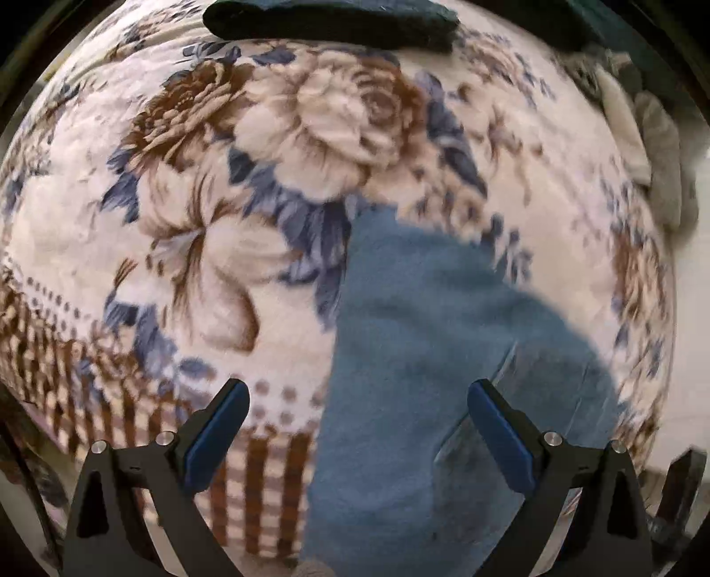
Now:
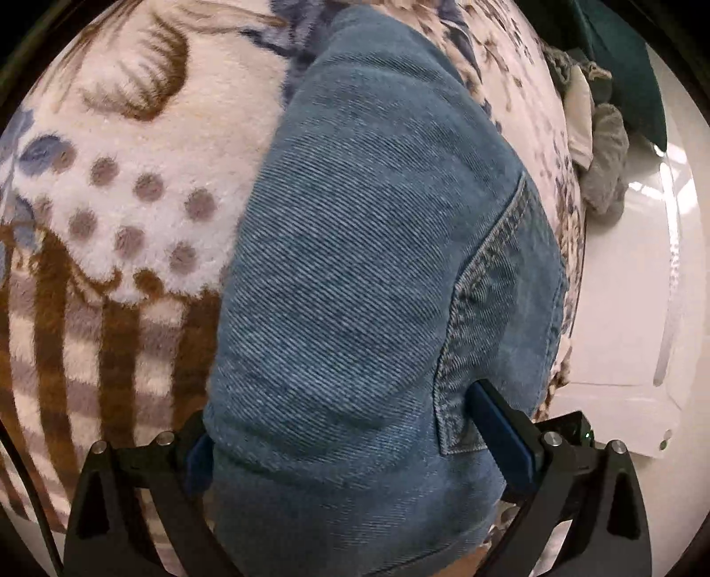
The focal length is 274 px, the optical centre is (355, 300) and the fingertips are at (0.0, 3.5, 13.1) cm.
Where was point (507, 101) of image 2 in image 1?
[525, 191]
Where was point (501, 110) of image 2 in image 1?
[518, 210]
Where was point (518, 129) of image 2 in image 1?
[546, 213]
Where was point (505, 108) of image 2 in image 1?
[523, 202]
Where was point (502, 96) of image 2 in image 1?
[518, 189]
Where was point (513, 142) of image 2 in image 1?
[537, 239]
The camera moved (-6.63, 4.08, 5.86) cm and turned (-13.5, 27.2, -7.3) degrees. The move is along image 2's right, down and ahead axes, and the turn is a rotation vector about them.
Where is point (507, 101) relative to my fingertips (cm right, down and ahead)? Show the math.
Same point in image 1: (525, 191)
Lens distortion: too large to triangulate
Estimated depth ≈ 16.5 cm
Right of the camera ≈ 13.5 cm
Down from the camera ≈ -17.6 cm
From the fingertips = (right, down, depth) - fingertips = (13.5, -17.6, 16.5) - (0.0, 3.5, 13.1) = (13.5, -21.1, 3.4) cm
Between the fingers? no
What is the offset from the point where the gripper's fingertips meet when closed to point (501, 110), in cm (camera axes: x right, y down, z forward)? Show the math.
Same point in image 1: (518, 210)
Lens distortion: too large to triangulate
Estimated depth ≈ 15.9 cm
Right of the camera ≈ 12.0 cm
Down from the camera ≈ -15.5 cm
From the fingertips = (right, down, depth) - fingertips = (12.0, -15.5, 15.9) - (0.0, 3.5, 13.1) = (12.0, -19.0, 2.8) cm
Between the fingers? no
